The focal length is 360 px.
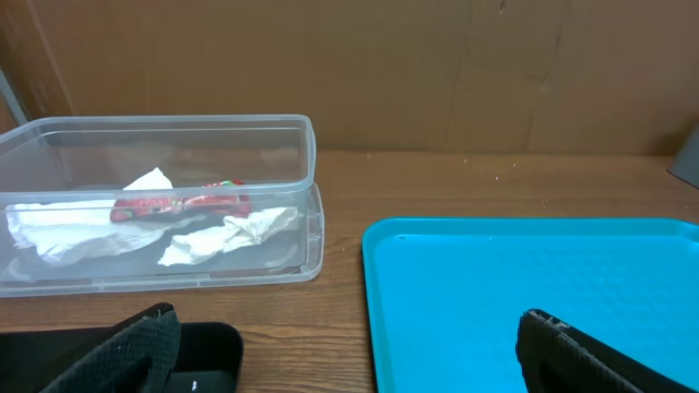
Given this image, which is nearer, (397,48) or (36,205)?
(36,205)

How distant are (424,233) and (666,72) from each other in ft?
1.675

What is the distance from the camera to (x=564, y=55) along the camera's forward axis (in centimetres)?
54.3

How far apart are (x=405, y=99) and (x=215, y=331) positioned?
1.492ft

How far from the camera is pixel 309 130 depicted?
15.05 inches

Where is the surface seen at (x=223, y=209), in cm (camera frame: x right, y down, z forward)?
(-11.5, 1.0, 31.8)

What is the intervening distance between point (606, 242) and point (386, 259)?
25.8 centimetres

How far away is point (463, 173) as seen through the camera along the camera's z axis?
21.62 inches

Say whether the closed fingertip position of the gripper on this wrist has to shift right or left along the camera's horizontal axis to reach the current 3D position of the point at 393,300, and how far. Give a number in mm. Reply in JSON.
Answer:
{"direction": "right", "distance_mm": 39}

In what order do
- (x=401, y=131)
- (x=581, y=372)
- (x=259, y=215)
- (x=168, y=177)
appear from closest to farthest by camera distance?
(x=581, y=372) → (x=259, y=215) → (x=168, y=177) → (x=401, y=131)

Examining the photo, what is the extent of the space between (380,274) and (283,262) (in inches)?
3.78

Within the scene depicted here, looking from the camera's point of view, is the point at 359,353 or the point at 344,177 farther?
the point at 344,177

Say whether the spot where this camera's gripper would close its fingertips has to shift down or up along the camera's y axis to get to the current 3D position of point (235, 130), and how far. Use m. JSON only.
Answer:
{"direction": "up", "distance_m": 0.114}

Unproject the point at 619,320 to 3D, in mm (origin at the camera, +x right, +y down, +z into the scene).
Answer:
(233, 107, 305)

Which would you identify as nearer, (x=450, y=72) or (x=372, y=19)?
(x=372, y=19)

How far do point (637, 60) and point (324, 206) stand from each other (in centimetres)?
54.1

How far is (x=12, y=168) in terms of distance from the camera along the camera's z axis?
1.199 ft

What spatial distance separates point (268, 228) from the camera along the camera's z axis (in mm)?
344

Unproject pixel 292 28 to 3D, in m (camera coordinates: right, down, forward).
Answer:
(-0.087, -0.247, 0.517)

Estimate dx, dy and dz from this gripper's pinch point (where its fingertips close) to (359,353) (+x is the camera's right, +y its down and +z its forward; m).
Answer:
(0.007, 0.086, 0.178)

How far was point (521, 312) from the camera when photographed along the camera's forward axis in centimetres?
31.0

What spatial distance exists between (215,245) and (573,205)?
0.452 meters

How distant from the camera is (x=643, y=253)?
1.264 feet

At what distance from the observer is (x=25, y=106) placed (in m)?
0.583

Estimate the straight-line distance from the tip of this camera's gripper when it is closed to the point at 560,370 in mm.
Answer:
51

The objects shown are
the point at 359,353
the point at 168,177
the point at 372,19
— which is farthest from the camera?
the point at 372,19

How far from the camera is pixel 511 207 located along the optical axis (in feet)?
1.524
